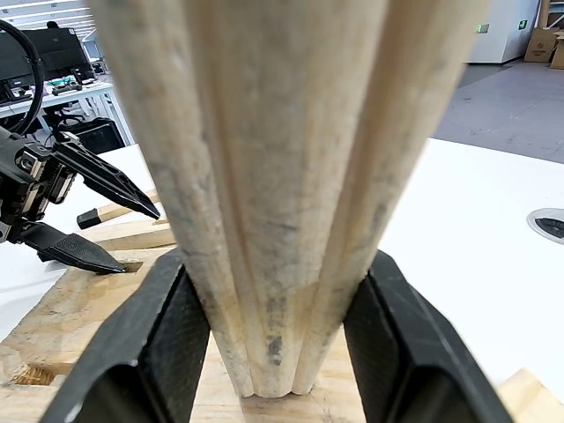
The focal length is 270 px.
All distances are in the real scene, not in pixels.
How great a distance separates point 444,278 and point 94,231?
343 mm

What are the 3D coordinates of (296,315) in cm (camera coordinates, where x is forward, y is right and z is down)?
(7.1, 0.5, 2.3)

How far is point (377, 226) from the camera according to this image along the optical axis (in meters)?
0.055

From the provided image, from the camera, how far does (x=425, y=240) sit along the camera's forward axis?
8.53 inches

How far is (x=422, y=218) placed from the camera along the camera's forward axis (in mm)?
237

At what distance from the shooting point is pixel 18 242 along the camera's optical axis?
202 millimetres

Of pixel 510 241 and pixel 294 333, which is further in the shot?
pixel 510 241

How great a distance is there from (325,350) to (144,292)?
0.195 feet

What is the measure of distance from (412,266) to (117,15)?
0.211 metres

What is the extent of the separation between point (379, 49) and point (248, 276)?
4.8 centimetres

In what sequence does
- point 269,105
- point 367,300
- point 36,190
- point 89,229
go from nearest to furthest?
point 269,105 < point 367,300 < point 36,190 < point 89,229

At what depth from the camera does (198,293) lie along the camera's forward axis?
0.223 ft

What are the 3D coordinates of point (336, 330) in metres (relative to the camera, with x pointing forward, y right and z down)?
(0.080, 0.017, 0.030)

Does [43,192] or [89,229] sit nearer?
[43,192]

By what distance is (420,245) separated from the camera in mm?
213

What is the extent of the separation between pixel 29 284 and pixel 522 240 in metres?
0.438

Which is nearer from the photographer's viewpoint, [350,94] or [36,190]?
[350,94]

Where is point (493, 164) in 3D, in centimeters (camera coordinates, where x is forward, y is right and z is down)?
(28.2, 22.7, -6.8)

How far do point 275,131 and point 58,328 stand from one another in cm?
22.4

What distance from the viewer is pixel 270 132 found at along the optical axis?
1.62 inches

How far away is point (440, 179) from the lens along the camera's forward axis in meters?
0.277

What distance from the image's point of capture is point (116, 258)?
235 mm

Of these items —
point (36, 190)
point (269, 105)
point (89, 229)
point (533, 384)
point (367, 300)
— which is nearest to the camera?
point (269, 105)
